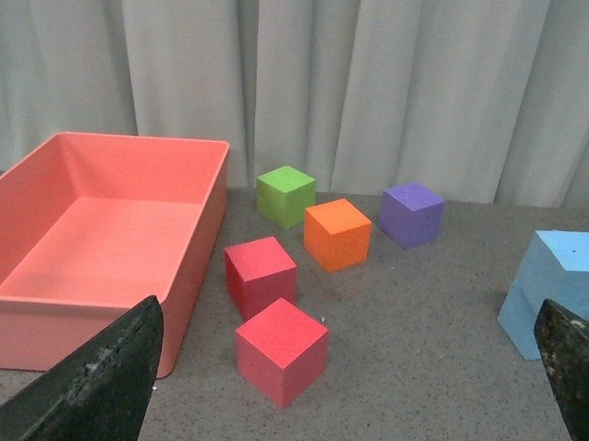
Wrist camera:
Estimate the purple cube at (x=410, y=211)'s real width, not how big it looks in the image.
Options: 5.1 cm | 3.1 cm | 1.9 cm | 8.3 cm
8.3 cm

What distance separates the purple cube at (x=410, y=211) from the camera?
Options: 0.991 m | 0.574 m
0.574 m

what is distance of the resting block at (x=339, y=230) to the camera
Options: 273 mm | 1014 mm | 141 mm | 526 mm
526 mm

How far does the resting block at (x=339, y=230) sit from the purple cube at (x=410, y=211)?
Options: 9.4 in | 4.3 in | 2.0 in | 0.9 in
4.3 in

